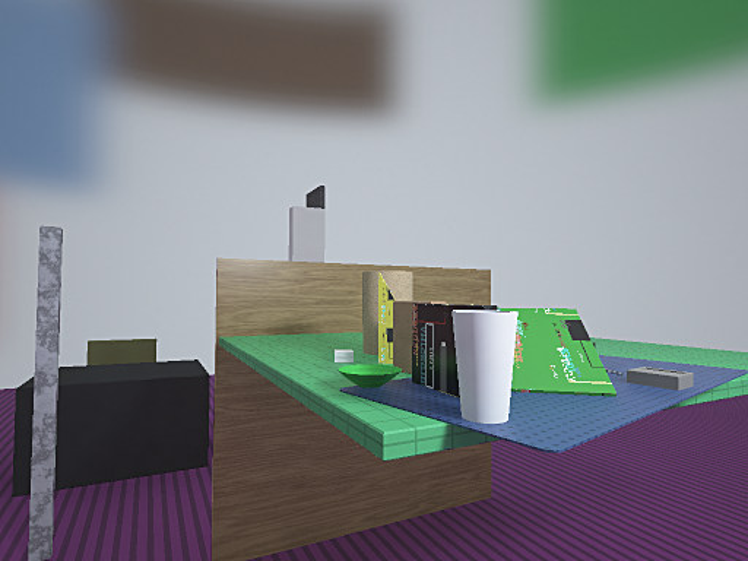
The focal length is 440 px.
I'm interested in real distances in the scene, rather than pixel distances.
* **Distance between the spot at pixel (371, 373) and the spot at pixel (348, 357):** 20.5cm
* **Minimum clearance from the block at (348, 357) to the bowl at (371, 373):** 19.1cm
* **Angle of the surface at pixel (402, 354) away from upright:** 0 degrees
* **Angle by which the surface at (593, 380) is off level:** 25 degrees
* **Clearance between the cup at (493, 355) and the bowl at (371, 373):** 13.1cm
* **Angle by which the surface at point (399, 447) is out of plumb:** 0 degrees
